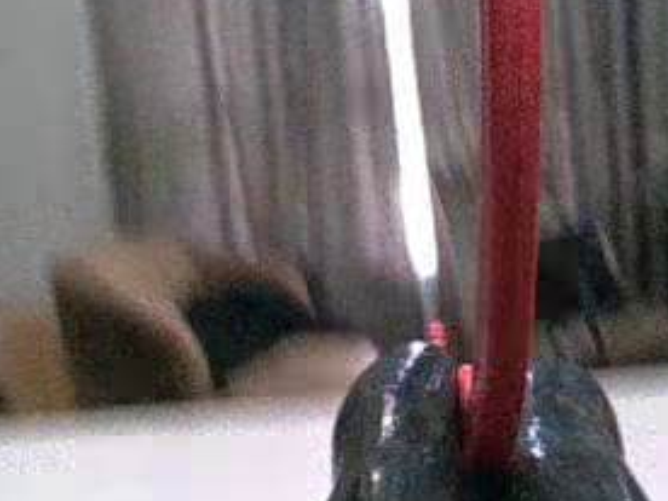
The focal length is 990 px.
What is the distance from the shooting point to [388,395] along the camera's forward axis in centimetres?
8.3

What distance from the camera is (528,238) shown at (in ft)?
0.223

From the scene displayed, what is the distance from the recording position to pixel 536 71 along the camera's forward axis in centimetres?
6.2

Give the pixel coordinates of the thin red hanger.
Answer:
[507, 102]

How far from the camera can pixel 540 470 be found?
0.240 feet
